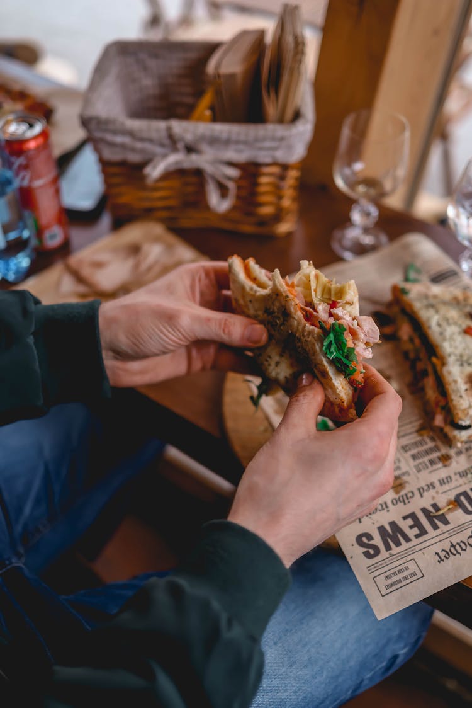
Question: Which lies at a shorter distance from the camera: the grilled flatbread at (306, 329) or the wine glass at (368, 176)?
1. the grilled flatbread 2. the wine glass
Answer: 1.

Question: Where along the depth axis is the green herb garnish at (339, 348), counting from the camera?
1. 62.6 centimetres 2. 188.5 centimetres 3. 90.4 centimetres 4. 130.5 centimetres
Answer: 1.

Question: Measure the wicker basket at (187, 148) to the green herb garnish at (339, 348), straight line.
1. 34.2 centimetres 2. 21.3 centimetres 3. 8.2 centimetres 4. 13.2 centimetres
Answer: 1.

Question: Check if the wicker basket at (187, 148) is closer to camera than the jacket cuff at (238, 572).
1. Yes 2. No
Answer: 2.

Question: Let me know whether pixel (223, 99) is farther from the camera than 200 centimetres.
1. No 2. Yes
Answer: 1.

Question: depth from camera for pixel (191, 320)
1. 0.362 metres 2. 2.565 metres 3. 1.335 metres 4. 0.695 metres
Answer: 4.

